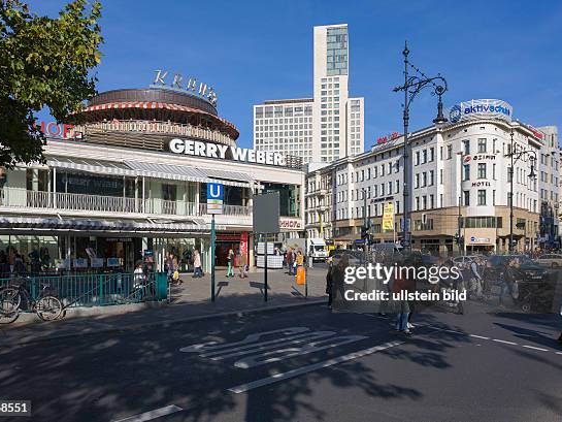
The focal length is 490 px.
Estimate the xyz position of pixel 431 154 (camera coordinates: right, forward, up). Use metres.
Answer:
(20.27, 66.80, 7.64)

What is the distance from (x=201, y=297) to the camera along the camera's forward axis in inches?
732

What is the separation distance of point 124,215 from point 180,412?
23598mm

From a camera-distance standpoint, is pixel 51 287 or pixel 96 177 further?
pixel 96 177

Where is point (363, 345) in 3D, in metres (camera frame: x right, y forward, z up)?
(1.70, 10.19, -2.76)

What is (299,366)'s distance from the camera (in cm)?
834

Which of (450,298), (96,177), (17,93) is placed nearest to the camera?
(17,93)

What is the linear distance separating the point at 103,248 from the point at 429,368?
2372 centimetres

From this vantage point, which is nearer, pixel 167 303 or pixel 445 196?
pixel 167 303

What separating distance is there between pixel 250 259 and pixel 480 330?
2386 centimetres

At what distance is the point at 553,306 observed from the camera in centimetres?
1656

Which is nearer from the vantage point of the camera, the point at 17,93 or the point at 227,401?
the point at 227,401

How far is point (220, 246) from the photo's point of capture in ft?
114

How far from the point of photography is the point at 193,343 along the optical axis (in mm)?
10463

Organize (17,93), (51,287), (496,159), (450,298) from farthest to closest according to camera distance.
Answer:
(496,159), (450,298), (51,287), (17,93)

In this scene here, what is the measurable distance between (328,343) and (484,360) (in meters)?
3.08

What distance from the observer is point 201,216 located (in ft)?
105

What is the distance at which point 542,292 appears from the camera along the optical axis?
17530 millimetres

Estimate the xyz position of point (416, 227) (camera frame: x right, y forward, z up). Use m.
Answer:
(18.66, 68.53, -2.28)

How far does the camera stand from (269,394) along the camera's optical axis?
266 inches

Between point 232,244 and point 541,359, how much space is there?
2718 cm

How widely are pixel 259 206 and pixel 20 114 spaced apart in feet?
29.2

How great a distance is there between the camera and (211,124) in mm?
41810
